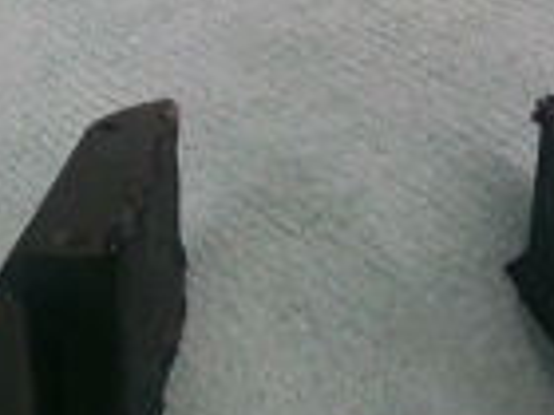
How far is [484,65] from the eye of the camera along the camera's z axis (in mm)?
109

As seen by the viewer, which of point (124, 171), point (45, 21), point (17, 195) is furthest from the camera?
point (45, 21)

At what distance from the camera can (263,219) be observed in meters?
0.100

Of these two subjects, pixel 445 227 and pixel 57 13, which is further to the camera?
pixel 57 13

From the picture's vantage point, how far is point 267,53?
0.116m

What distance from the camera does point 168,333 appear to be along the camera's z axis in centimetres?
8.9

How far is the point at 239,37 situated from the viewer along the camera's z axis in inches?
4.68

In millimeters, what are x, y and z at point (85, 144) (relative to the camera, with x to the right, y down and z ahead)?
(-20, -7, 89)

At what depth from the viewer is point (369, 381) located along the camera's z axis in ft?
0.297

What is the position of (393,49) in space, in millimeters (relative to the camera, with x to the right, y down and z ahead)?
(16, -21, 113)

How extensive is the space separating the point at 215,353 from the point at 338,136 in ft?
0.099

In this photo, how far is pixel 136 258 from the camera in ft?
0.254

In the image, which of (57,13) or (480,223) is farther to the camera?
(57,13)

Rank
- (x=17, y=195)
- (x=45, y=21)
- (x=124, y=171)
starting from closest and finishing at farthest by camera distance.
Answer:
1. (x=124, y=171)
2. (x=17, y=195)
3. (x=45, y=21)

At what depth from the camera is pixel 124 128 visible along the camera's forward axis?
9.2 cm

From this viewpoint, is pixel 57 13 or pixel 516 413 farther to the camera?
pixel 57 13

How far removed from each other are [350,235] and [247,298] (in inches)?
0.53

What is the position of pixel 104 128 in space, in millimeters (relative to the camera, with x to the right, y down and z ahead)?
(-19, -9, 92)

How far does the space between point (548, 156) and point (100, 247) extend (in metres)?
0.047

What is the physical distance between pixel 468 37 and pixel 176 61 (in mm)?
40

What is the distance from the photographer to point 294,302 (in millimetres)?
95
